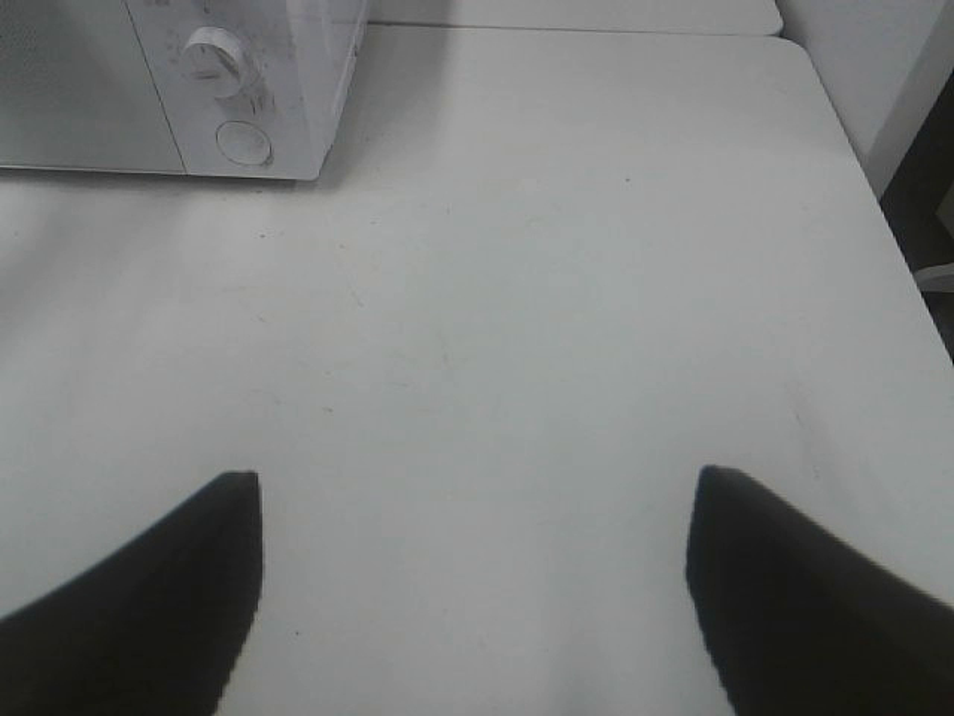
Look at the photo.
I need the 3D location of the round button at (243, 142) in the camera's coordinate frame (x right, y down, z forward). What is it in cm?
Answer: (-15.5, -12.4, 49.8)
